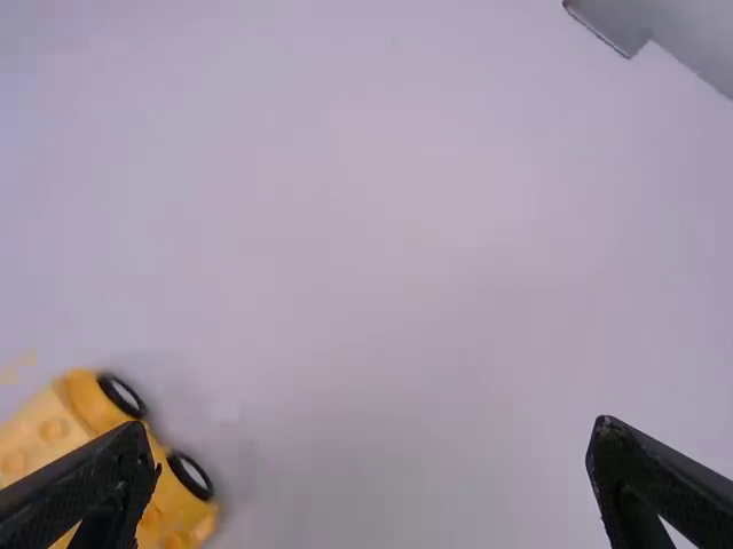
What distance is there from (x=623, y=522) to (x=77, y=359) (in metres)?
0.234

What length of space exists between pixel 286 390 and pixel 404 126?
0.566 ft

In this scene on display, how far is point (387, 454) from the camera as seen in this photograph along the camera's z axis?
221mm

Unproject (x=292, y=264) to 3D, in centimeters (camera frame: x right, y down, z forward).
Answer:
(-4.1, -0.8, 24.5)

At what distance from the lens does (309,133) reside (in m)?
0.270

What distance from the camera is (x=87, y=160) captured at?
0.249 m

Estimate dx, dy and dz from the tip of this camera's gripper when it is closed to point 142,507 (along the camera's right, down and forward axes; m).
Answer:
(-0.047, 0.012, -0.003)

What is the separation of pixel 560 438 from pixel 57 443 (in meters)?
0.230

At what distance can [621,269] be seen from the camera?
0.874ft

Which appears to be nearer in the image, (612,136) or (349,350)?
(349,350)

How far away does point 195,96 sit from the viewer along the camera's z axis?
0.268m

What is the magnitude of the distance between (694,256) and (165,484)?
0.315 m

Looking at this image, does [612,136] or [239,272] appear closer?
[239,272]

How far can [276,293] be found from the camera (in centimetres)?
23.9

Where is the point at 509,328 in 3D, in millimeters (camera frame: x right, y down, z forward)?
(78, 27, 248)

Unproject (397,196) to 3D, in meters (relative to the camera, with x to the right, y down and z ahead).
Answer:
(0.018, -0.049, 0.264)

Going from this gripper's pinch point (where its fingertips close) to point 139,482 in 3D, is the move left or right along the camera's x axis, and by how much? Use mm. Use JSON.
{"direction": "left", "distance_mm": 47}

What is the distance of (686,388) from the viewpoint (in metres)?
0.249

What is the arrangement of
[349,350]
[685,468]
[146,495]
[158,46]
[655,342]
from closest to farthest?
[685,468] < [146,495] < [349,350] < [655,342] < [158,46]

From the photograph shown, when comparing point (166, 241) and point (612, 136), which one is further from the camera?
point (612, 136)

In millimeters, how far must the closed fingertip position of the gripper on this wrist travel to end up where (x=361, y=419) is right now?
135

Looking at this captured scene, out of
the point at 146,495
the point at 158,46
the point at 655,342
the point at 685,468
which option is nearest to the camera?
the point at 685,468

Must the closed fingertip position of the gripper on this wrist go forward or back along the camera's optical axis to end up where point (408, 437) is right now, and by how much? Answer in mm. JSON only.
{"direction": "forward", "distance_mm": 130}

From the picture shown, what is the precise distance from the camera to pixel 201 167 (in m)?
0.255

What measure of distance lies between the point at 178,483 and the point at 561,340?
20.4cm

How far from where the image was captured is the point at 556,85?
0.303m

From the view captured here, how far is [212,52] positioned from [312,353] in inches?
7.84
